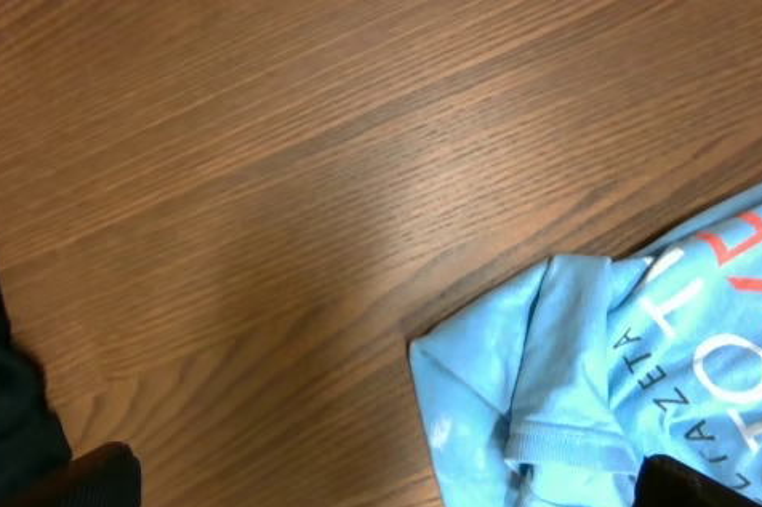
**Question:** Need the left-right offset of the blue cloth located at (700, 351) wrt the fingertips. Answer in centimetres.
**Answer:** right by 17.8 cm

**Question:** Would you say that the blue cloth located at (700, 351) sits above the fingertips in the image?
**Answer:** yes

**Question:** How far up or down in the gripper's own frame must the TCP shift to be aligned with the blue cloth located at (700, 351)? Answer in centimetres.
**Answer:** down by 9.1 cm

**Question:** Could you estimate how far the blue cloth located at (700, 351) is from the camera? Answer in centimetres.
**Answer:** 29.7 cm

